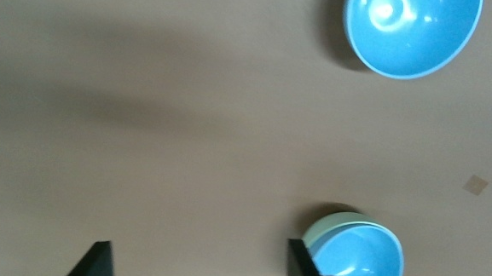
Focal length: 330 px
Seen from the wrist camera, the blue bowl at (363, 261) is offset from the fingertips by 0.209 m right.
